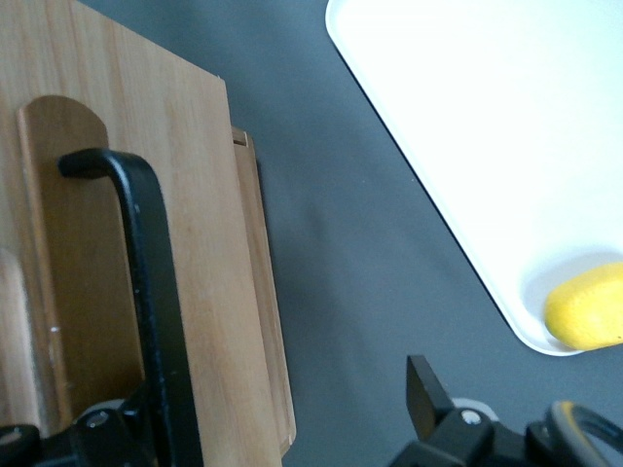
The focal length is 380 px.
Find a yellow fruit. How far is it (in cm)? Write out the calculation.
Location: (584, 306)
Opposite edges: (583, 273), (583, 349)
Apparent size = 349 - 273 = 76 px
Real size ~ 5.5 cm
Depth = focal length * real size / apparent size = 380 * 5.5 / 76 = 27.5 cm
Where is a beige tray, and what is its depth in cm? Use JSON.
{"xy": [458, 146], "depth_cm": 33.0}
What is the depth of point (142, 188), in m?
0.121
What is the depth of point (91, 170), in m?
0.129
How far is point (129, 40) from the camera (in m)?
0.180
